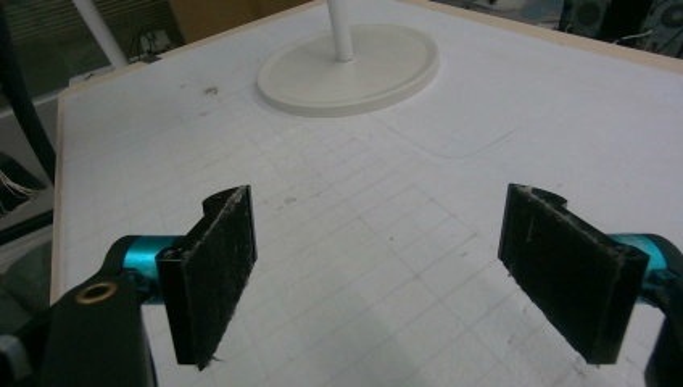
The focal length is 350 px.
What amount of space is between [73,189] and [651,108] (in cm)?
49.1

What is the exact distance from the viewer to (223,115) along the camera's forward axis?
372 millimetres

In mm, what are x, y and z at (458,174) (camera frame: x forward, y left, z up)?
(250, -84, 14)

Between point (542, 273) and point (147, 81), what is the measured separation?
0.54 meters

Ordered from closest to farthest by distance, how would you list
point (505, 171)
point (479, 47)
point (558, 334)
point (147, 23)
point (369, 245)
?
1. point (558, 334)
2. point (369, 245)
3. point (505, 171)
4. point (479, 47)
5. point (147, 23)

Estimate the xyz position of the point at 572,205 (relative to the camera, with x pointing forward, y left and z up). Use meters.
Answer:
(0.215, -0.143, -0.007)

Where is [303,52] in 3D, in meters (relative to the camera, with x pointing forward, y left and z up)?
(0.436, 0.046, 0.177)

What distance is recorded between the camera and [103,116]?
1.380 feet

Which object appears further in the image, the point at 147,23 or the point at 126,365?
the point at 147,23

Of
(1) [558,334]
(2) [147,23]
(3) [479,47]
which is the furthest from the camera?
(2) [147,23]

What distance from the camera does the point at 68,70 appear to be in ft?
7.84

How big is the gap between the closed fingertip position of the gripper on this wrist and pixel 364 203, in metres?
0.13

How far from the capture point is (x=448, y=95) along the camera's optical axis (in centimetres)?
32.9

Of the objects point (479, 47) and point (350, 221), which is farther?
point (479, 47)

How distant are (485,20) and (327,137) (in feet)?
1.02

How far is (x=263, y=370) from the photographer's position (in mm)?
173

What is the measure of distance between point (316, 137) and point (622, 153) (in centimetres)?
22.9

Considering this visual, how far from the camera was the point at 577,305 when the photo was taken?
73 mm

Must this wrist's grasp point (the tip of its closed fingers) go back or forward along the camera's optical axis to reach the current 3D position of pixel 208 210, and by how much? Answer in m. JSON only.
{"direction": "back", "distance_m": 0.025}

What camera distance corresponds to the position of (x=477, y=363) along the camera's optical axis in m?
0.16

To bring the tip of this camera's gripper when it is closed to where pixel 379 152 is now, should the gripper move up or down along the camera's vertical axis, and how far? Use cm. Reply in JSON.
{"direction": "up", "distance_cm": 4.2}

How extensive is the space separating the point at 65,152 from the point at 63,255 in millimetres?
173

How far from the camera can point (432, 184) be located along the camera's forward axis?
24.7 cm

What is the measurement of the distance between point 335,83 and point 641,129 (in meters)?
0.26

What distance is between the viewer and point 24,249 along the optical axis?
121.4 centimetres

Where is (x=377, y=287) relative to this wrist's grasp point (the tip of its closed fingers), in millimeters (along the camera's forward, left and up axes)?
(83, -12, -44)

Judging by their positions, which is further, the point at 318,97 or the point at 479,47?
the point at 479,47
